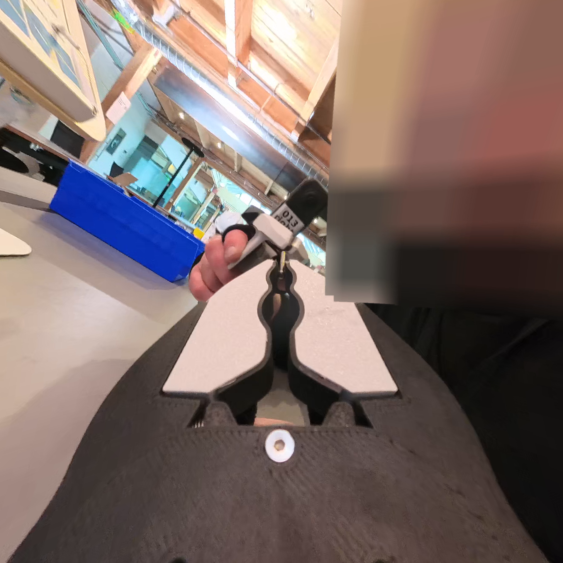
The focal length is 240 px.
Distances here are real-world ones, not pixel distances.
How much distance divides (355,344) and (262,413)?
239 mm

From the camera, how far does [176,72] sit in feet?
12.917

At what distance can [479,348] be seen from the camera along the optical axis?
247 mm

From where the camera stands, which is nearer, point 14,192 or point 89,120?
point 89,120

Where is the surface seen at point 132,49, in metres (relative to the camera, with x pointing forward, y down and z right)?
(4.692, -4.610, -2.968)

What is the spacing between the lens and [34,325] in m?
0.185

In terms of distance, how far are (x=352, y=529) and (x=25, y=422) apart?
0.567 feet

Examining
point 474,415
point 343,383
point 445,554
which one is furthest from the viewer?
point 474,415

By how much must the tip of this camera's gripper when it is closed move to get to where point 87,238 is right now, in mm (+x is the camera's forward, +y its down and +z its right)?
(297, -69, -361)

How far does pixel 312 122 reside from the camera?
12.687ft

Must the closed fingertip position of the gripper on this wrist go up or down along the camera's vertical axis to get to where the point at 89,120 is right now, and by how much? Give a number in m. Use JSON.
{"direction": "up", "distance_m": 0.171}

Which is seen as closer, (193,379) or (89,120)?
(193,379)

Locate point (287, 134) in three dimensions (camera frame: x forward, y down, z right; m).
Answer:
(3.781, -2.349, 0.101)

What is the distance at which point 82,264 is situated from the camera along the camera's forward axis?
0.331 m

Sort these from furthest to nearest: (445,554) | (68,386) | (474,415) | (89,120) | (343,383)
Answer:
(89,120) → (474,415) → (68,386) → (343,383) → (445,554)

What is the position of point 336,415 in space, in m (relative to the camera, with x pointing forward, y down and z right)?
(0.057, 0.033, 0.013)

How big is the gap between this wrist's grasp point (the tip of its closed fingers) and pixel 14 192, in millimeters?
573

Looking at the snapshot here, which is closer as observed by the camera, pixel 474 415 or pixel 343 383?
pixel 343 383

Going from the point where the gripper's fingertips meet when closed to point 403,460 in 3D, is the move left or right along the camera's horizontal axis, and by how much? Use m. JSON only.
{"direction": "right", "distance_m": 0.024}

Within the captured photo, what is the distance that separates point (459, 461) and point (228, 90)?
4.492 m

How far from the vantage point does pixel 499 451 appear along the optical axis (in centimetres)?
19.3

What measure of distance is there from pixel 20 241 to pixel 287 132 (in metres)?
4.239

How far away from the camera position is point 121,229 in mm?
478

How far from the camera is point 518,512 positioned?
0.546ft

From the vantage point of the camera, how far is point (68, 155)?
221.9cm

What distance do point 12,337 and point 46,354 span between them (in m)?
0.024

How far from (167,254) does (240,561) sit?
0.528m
